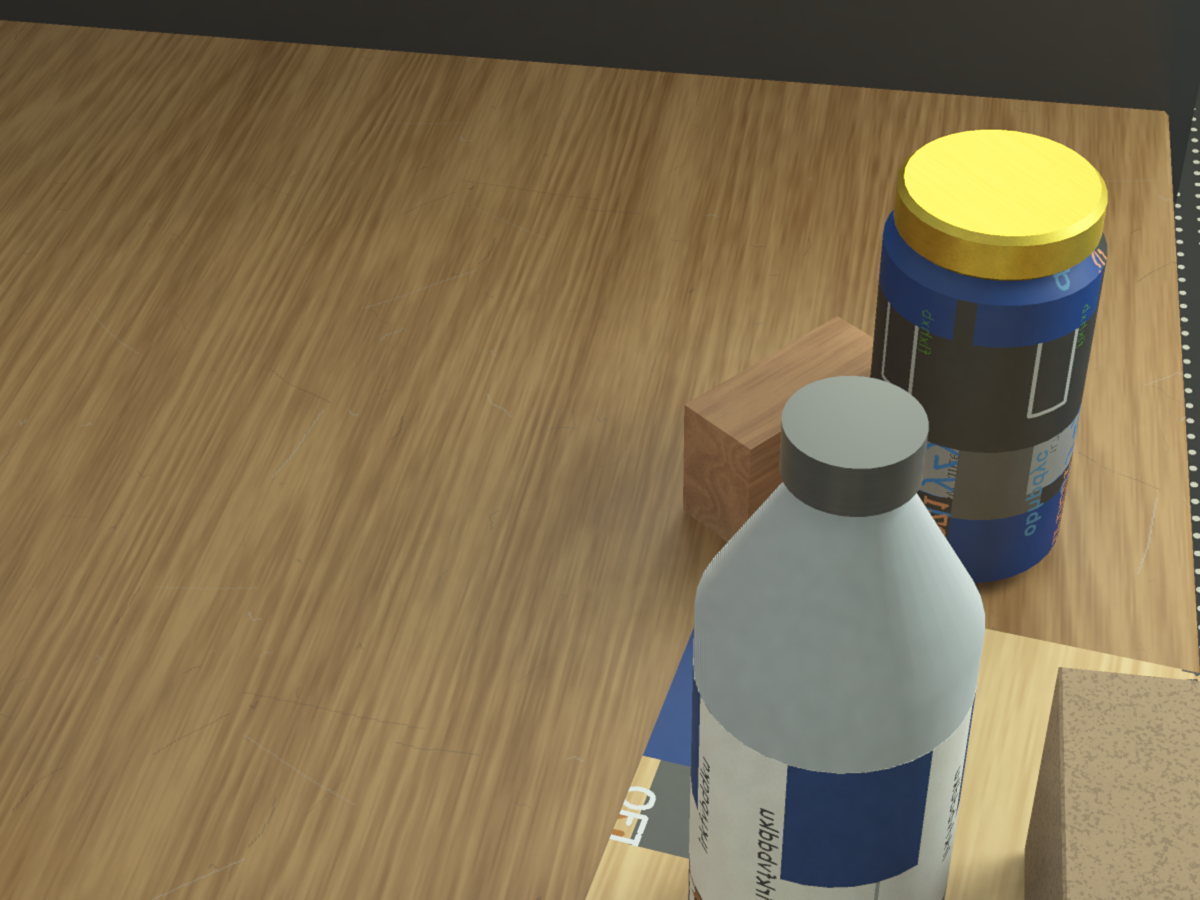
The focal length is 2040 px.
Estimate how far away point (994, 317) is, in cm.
56.3
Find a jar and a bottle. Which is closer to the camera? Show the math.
Jar: pixel (993, 332), depth ~ 56.6 cm
Bottle: pixel (834, 669), depth ~ 42.6 cm
Depths: 42.6 < 56.6
Closer to the camera: bottle
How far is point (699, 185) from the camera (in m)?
0.81
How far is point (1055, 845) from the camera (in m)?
0.48
